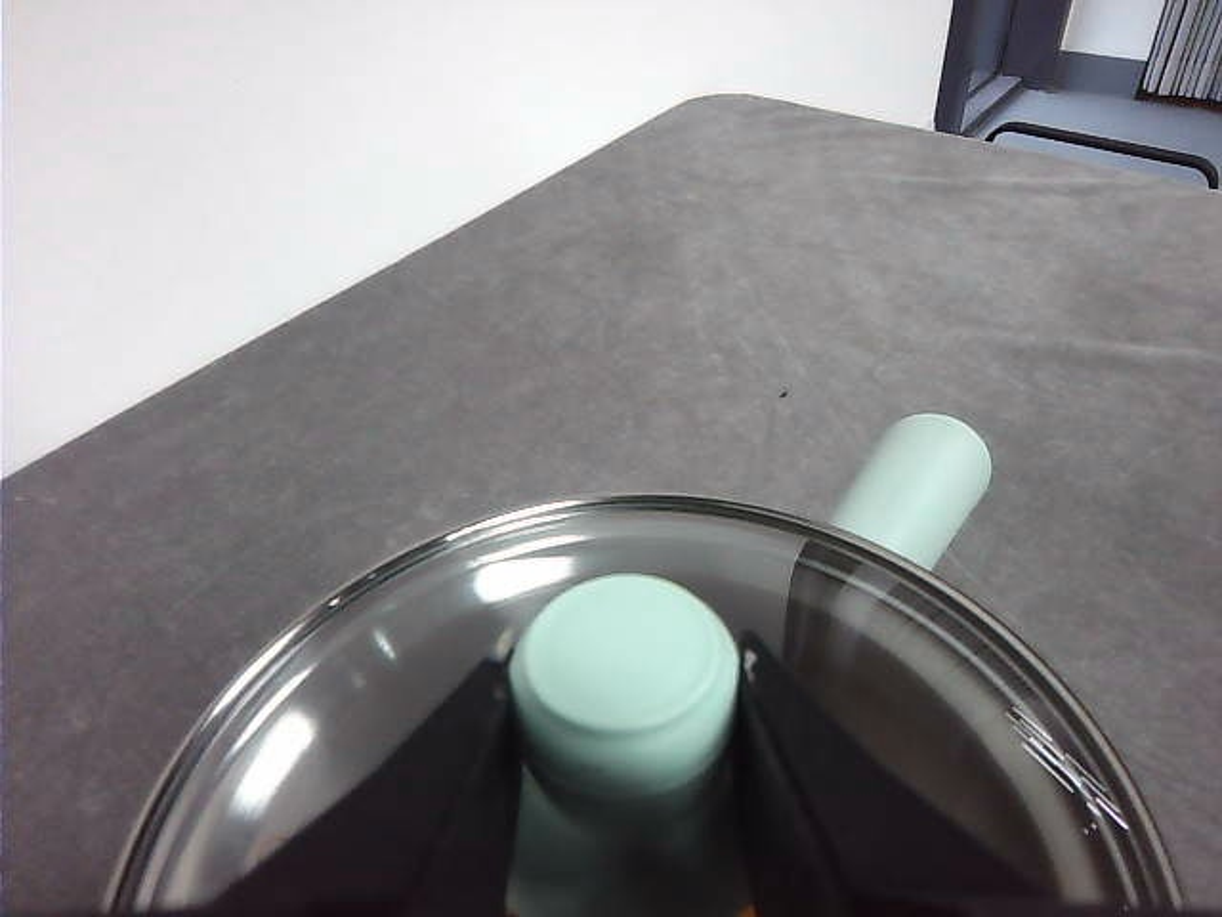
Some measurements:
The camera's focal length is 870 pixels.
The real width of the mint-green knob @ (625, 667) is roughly 26 millimeters.
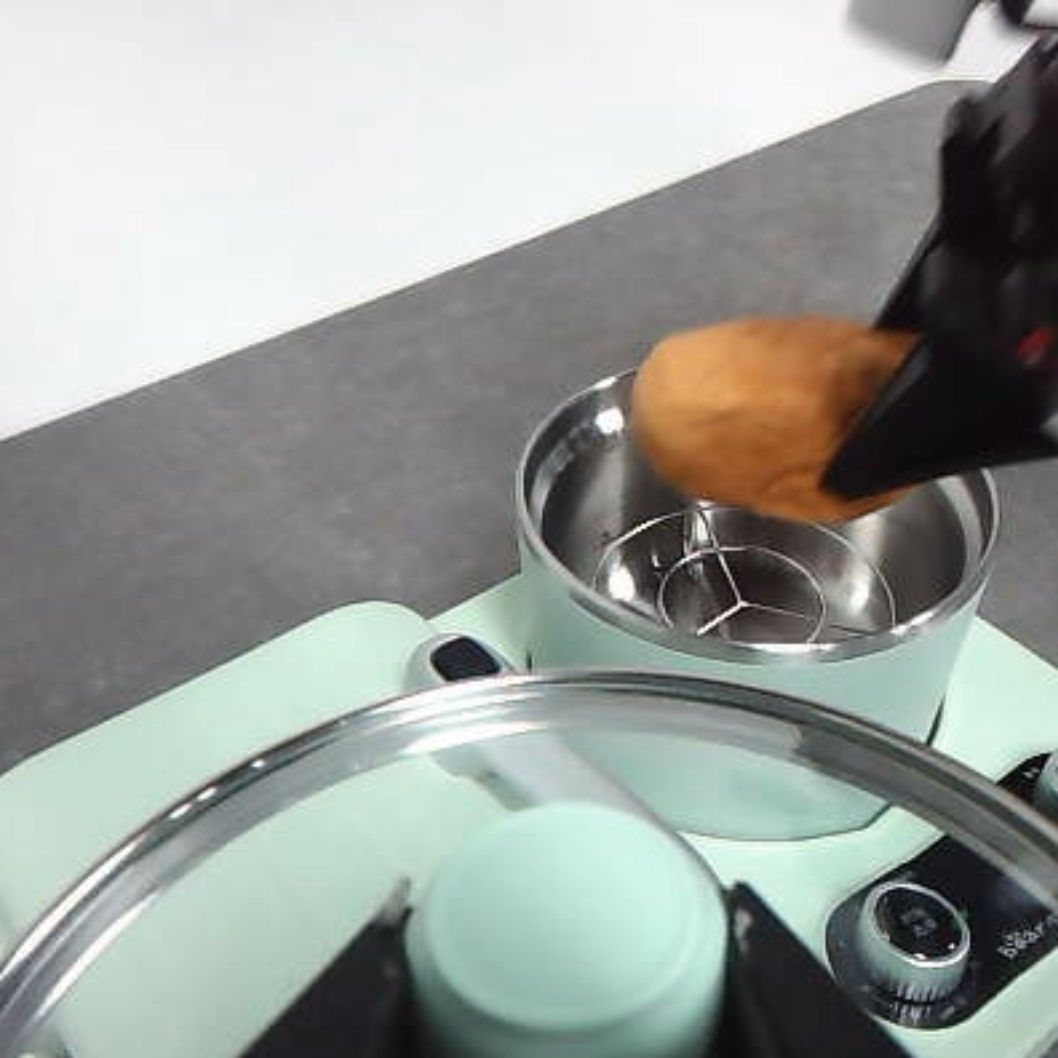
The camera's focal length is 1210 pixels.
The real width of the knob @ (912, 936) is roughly 31 millimeters.
